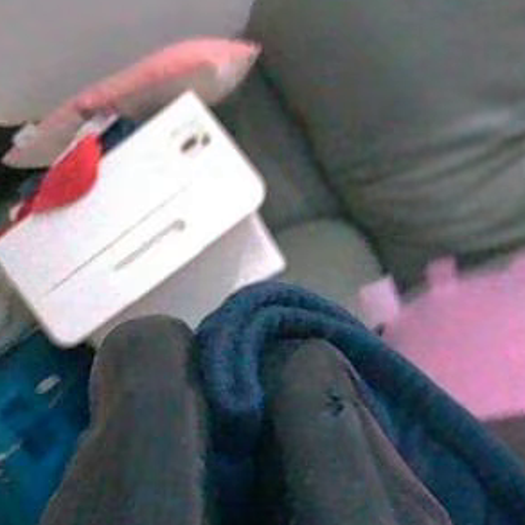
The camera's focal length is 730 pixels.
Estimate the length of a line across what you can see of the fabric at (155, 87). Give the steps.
True size ≈ 44.3 cm
Opposite edges: (18, 138), (258, 50)
Apparent size = sqrt((258 - 18)^2 + (138 - 50)^2) = 256 px
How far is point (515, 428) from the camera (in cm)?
70.5
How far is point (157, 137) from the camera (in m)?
1.024
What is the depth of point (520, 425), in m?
0.701
